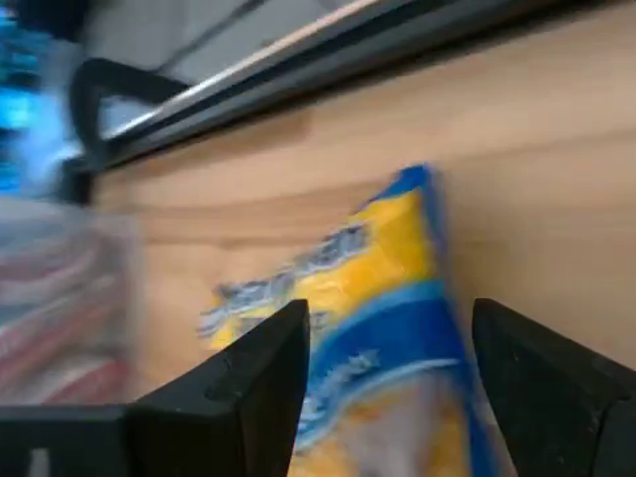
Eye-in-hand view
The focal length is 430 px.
**Question:** State the gripper-frame displacement from the fingertips to the packet @ (359, 318). Use centimeters. No need to be exact. Positive means right and up and forward.
**Answer:** (-1, -1, 1)

